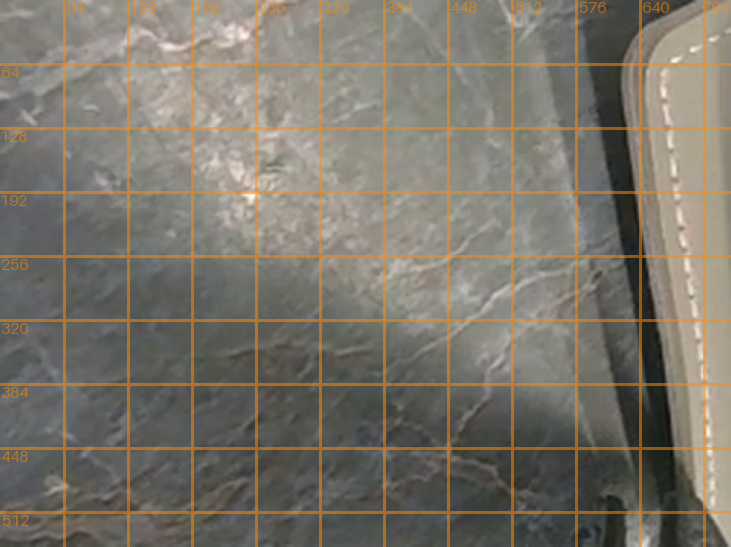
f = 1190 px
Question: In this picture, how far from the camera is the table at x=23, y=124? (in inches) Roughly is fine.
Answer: 4

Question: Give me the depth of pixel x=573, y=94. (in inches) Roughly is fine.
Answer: 5

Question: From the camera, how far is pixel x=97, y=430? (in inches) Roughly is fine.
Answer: 5

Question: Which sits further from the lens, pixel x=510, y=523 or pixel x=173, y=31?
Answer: pixel x=510, y=523

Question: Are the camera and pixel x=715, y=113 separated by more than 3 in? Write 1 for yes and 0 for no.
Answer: 1

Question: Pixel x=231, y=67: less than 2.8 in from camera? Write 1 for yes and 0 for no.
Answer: 0

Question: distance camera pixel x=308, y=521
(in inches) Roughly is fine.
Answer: 5

